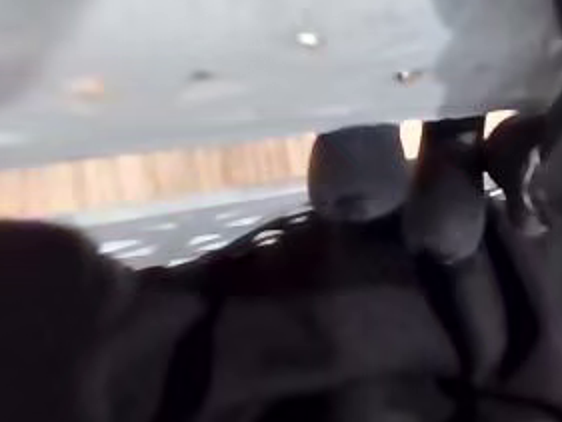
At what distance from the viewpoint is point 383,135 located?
0.103 meters

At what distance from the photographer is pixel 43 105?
3.04 inches

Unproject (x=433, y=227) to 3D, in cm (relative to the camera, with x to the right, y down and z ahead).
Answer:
(2.8, 0.3, 11.0)

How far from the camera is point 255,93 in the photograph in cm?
8.1

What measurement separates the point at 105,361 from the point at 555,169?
68 mm

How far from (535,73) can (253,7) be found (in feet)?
0.140

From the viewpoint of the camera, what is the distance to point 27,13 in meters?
0.066

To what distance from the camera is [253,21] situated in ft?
0.233

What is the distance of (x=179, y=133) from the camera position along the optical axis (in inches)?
3.39

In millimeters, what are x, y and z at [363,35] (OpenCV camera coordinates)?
(10, -22, 75)

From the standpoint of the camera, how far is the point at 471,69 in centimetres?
8.2

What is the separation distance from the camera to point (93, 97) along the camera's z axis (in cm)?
7.7

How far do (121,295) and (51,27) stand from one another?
1.84 inches

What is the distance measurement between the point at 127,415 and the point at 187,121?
1.78 inches

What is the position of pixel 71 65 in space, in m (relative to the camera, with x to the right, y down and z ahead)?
(-0.022, -0.016, 0.072)

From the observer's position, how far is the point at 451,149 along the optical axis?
0.109 meters

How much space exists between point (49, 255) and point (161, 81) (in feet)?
0.109
